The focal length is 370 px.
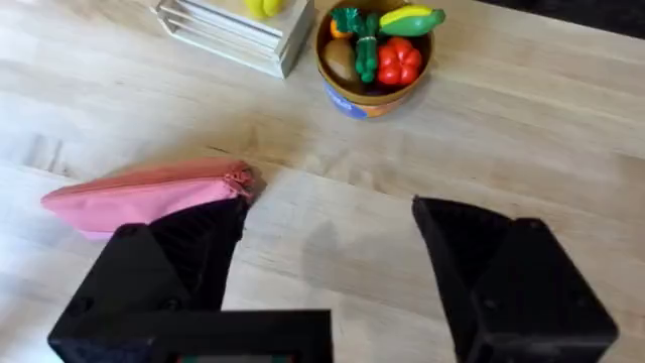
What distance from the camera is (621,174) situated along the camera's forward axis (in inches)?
19.65

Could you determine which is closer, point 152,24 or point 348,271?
point 348,271

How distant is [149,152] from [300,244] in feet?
0.793

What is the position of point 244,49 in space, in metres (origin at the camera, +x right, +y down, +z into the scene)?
(-0.116, -0.177, 0.517)

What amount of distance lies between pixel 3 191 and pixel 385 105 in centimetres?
51.7

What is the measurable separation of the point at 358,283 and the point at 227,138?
0.857 ft

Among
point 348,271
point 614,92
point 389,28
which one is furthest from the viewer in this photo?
point 614,92

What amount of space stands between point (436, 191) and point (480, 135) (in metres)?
0.102

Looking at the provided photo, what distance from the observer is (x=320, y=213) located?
0.487 meters

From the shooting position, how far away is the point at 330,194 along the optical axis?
0.492m

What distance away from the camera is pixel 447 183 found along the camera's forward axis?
1.631 ft

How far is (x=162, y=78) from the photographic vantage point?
20.65 inches

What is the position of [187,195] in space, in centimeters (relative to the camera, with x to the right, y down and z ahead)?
(-16.6, 2.3, 44.1)

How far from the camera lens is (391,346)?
0.456 meters

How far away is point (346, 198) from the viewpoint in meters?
0.492

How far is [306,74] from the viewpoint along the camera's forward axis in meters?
0.524

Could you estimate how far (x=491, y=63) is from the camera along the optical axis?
532mm

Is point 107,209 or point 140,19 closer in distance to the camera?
point 107,209

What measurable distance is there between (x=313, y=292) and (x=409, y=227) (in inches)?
5.91

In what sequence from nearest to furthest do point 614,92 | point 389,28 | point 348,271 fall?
point 389,28 → point 348,271 → point 614,92

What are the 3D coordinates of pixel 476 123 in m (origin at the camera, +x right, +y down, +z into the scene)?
(0.208, -0.074, 0.515)

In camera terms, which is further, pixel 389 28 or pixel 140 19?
pixel 140 19

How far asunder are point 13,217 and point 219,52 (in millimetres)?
350
